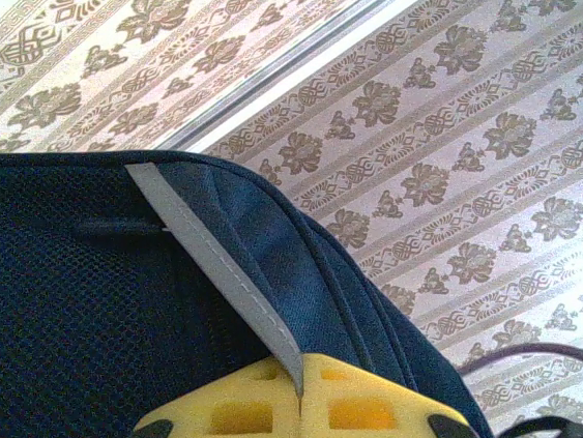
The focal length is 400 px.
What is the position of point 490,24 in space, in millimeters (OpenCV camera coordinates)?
(276, -270, 556)

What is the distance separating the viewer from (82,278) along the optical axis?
11.2cm

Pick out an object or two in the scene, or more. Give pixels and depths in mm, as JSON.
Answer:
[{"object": "student bag", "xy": [61, 327], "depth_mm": 104}]

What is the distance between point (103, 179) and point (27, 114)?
1.013 feet

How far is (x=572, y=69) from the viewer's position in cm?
54.7

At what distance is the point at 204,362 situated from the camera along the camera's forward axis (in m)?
0.11

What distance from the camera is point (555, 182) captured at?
574 mm

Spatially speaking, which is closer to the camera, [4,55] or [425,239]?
[4,55]

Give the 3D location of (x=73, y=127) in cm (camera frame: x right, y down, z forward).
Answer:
(-23.3, -9.7, 42.9)

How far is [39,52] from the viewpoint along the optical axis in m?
0.29

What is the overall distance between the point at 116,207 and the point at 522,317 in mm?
657

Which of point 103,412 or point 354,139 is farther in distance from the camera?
point 354,139

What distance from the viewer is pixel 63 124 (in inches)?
16.17

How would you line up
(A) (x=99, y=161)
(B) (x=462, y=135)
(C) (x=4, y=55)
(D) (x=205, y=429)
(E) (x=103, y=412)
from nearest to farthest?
(D) (x=205, y=429)
(E) (x=103, y=412)
(A) (x=99, y=161)
(C) (x=4, y=55)
(B) (x=462, y=135)

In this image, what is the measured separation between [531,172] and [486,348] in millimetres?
280

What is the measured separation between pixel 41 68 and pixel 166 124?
0.893ft

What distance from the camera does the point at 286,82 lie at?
60.7cm

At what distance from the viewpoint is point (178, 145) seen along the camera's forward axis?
636mm
